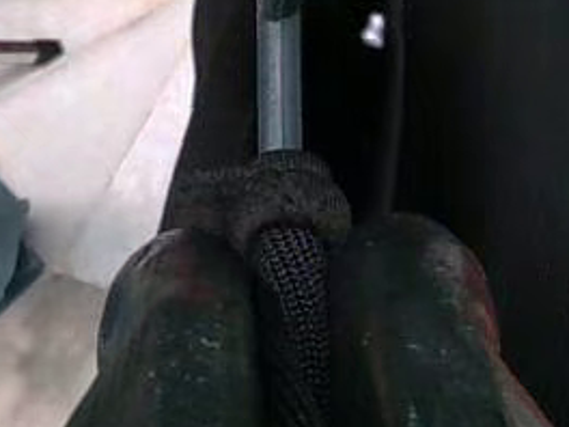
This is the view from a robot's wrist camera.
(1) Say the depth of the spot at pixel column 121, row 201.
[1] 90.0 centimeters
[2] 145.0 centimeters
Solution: 1
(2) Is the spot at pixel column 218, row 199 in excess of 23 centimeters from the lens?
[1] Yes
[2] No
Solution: 2
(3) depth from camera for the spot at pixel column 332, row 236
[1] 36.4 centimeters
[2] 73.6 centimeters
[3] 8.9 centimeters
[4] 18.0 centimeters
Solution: 3
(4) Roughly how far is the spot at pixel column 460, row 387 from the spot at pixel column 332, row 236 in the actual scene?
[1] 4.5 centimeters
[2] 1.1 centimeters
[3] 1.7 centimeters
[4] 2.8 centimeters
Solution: 4
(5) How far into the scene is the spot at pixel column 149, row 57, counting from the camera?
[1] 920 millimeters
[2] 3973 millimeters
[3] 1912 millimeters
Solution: 1
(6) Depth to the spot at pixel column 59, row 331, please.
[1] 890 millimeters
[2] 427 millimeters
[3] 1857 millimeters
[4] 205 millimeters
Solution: 1
